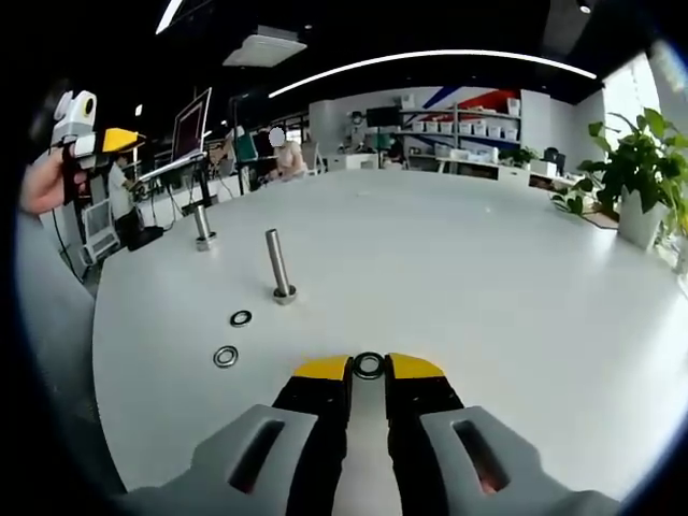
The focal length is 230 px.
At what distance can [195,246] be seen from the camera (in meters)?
0.304

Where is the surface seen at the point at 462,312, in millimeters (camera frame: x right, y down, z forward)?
(79, 44, 161)

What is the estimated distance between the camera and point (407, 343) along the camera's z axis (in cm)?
13.9

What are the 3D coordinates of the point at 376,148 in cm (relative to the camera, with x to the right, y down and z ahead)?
(26.5, -183.0, 357.4)

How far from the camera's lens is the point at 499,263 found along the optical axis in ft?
0.733

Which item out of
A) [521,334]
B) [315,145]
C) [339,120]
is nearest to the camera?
[521,334]

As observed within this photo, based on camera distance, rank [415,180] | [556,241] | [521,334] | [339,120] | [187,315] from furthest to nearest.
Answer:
[339,120]
[415,180]
[556,241]
[187,315]
[521,334]

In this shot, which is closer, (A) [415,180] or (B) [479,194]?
(B) [479,194]

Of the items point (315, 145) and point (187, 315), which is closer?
point (187, 315)

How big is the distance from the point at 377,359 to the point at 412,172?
956mm

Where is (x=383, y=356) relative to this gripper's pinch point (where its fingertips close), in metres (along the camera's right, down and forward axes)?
(0.002, 0.006, 0.002)

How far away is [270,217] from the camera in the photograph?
16.30 inches

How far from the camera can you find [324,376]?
8.7 cm

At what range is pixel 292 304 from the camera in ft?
0.586

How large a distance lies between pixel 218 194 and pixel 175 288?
6.850 feet

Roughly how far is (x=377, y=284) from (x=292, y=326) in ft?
0.275

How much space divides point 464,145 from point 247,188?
3748mm

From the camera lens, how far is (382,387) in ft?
0.361

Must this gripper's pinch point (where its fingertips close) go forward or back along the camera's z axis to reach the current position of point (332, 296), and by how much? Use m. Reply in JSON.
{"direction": "forward", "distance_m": 0.060}

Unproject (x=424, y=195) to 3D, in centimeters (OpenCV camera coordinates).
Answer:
(15.8, -15.3, 54.2)

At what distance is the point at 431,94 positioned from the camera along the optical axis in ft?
11.650

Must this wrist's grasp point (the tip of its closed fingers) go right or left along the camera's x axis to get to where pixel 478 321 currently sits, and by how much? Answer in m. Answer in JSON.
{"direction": "right", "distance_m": 0.077}

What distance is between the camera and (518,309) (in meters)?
0.155

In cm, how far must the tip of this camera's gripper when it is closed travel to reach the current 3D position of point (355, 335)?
2.5

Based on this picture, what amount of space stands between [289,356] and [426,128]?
185.13 inches

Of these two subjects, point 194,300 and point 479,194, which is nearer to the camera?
point 194,300

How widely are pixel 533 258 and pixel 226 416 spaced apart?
1.113ft
